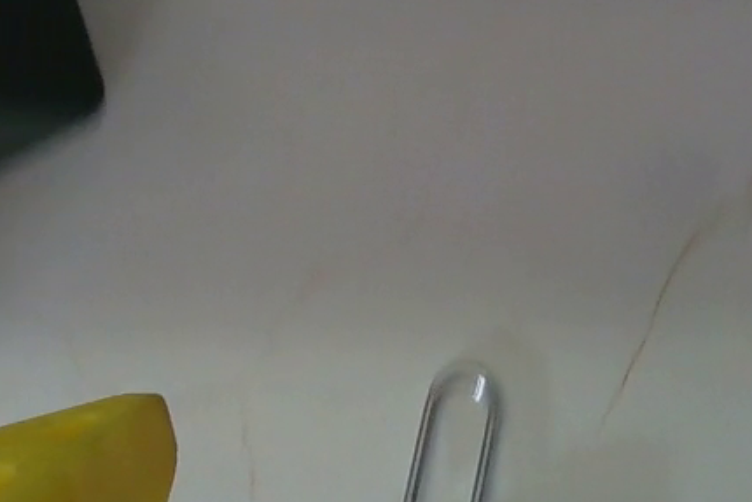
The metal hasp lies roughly 125 mm from the fingertips.
